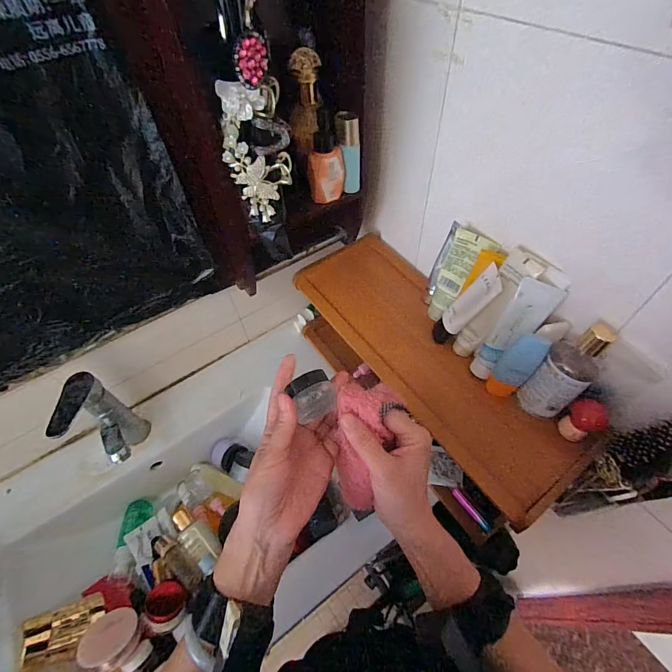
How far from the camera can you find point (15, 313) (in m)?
0.470

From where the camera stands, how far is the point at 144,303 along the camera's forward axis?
0.565m

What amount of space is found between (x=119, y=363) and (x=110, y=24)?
1.489 ft

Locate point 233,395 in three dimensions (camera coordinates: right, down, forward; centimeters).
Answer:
(-21.1, 12.3, 75.2)

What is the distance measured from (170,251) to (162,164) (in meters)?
0.125

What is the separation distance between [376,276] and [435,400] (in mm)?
247

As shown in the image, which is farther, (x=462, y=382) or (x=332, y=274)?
(x=332, y=274)

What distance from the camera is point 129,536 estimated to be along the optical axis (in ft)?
2.008

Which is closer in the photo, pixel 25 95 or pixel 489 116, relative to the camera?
pixel 25 95

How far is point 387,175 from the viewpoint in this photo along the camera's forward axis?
1.928 feet

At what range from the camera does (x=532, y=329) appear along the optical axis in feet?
1.484

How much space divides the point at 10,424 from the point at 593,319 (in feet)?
2.934

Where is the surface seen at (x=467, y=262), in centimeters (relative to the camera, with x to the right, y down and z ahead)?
(18.3, -10.3, 50.8)

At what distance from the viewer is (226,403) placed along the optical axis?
2.446ft

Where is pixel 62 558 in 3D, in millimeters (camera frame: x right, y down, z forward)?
(-430, 349, 572)

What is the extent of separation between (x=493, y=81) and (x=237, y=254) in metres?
0.385

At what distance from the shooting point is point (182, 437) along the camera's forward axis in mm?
703

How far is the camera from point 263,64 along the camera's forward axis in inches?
12.39

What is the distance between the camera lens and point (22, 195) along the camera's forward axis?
39.8 centimetres

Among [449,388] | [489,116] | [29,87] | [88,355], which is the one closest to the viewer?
[29,87]

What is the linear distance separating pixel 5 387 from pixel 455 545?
2.015 feet

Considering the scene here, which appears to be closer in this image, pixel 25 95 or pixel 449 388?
pixel 25 95

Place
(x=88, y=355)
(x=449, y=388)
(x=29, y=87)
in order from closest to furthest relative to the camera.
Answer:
(x=29, y=87), (x=449, y=388), (x=88, y=355)
